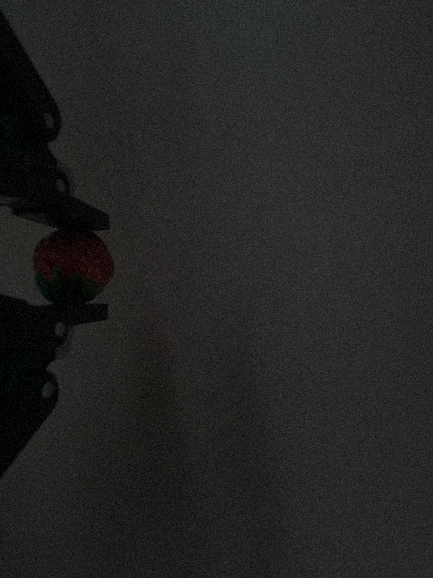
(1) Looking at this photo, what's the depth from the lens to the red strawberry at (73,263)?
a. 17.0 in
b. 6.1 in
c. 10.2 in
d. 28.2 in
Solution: b
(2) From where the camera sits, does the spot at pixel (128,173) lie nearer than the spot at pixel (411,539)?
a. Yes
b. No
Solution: b
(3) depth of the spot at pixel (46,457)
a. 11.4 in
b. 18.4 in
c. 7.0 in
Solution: a
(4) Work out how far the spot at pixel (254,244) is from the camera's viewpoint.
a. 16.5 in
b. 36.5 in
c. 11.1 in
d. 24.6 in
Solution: c
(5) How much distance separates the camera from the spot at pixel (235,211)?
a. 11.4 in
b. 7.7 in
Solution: a
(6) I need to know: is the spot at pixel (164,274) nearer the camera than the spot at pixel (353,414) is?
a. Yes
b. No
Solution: b
